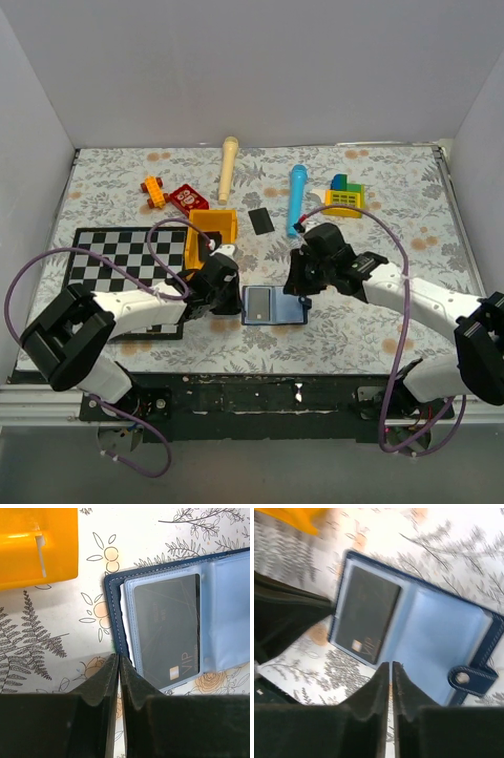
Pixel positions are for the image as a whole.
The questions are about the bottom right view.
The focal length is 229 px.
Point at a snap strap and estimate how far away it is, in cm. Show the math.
Pixel: (471, 678)
Edges: (451, 669), (492, 684)
Size in pixels = sqrt((492 - 451)**2 + (684 - 669)**2) = 44 px
Real size ~ 3.6 cm
Distance from the camera = focal length * real size / size in pixels = 229 * 3.6 / 44 = 18.7 cm
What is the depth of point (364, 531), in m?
0.21
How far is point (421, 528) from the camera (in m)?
0.19
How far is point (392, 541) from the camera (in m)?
0.20
